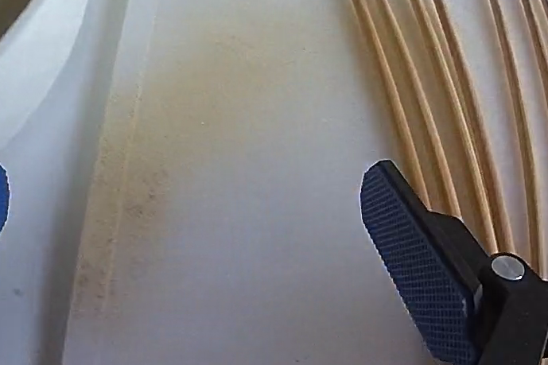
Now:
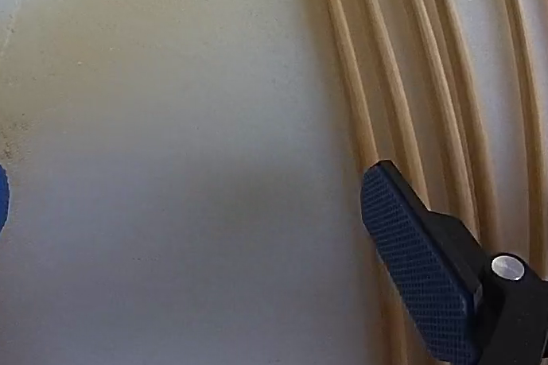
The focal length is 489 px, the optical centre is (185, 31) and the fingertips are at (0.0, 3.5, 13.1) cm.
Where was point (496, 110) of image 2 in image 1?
[503, 152]
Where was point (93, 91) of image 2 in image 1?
[214, 145]
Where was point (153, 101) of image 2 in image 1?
[259, 151]
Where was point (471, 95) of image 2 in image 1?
[485, 141]
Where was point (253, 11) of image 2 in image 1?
[326, 79]
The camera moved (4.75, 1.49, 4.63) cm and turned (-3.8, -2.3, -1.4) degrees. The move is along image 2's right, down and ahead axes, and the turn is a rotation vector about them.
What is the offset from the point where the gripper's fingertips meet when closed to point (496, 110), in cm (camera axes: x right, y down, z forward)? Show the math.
Same point in image 1: (503, 152)
Lens distortion: too large to triangulate
Estimated depth ≈ 13.9 cm
Right of the camera ≈ 10.5 cm
Down from the camera ≈ 2.7 cm
Offset = (right, down, depth) - fingertips = (10.5, 2.7, 13.9) - (0.0, 3.5, 13.1) = (10.5, -0.8, 0.8) cm
If I closed now, would that point be between the fingertips? no
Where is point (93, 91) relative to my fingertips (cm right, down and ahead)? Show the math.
Same point in image 1: (214, 145)
Lens distortion: small
With the camera's turn undone = (214, 145) rotated by (3.8, 2.3, 1.4) degrees = (231, 112)
Shift in x = 231 - 93 = 138 px
Pixels from centre = 231 - 185 = 46 px
Depth = (focal length * move right - pixels from centre * move ahead) / shift = (489 * 4.75 - 46 * 4.63) / 138 = (2322.75 - 212.98) / 138 = 2109.77 / 138 = 15.3 cm
Right of the camera = (x - centre x) * depth / focal length = (93 - 185) * 15.3 / 489 = -2.9 cm
Down from the camera = (y - centre y) * depth / focal length = (91 - 31) * 15.3 / 489 = 1.9 cm
Offset = (right, down, depth) - fingertips = (-2.9, 1.9, 15.3) - (0.0, 3.5, 13.1) = (-2.9, -1.6, 2.2) cm
If I closed now, would that point be between the fingertips? no
